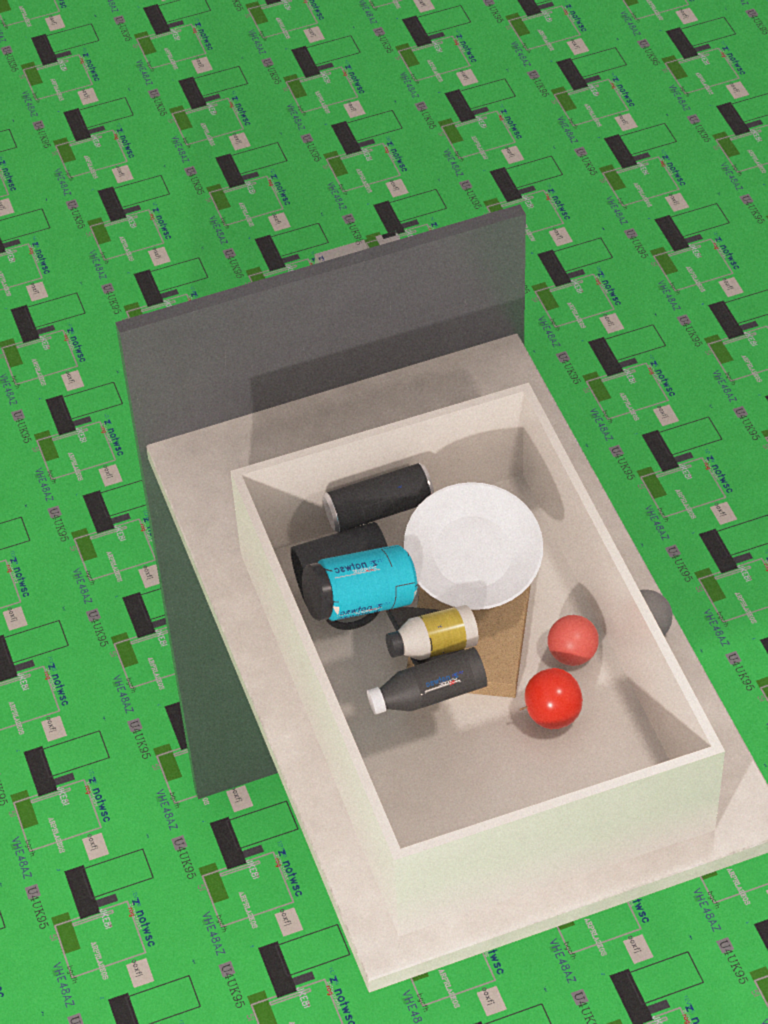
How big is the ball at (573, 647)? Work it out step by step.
Actual size ≈ 6.2 cm
Opposite edges: (573, 615), (573, 665)
Size in pixels = 665 − 615 = 50 px
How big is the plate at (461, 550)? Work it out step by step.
Actual size ≈ 16.1 cm
Opposite edges: (415, 568), (536, 521)
Size in pixels = √((536 − 415)² + (568 − 521)²) = 130 px
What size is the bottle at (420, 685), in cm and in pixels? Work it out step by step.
Actual size ≈ 14.1 cm
Opposite edges: (370, 702), (483, 665)
Size in pixels = √((483 − 370)² + (702 − 665)²) = 119 px
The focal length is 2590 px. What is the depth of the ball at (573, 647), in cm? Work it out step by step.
Distance from the camera = focal length × actual size ÷ size in pixels = 2590 × 6.2 ÷ 50 = 321.2 cm
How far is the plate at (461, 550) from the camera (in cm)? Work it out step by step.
Distance from the camera = focal length × actual size ÷ size in pixels = 2590 × 16.1 ÷ 130 = 320.8 cm
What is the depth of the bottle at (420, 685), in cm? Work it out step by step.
Distance from the camera = focal length × actual size ÷ size in pixels = 2590 × 14.1 ÷ 119 = 306.9 cm
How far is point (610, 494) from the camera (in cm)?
452.6
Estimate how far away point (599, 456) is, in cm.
458.0
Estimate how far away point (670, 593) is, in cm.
438.7
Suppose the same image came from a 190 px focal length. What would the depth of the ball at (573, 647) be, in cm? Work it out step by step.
Distance from the camera = focal length × actual size ÷ size in pixels = 190 × 6.2 ÷ 50 = 23.6 cm
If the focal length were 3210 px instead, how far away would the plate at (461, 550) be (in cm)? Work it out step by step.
Distance from the camera = focal length × actual size ÷ size in pixels = 3210 × 16.1 ÷ 130 = 397.5 cm
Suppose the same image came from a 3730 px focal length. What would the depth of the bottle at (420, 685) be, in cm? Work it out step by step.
Distance from the camera = focal length × actual size ÷ size in pixels = 3730 × 14.1 ÷ 119 = 442.0 cm
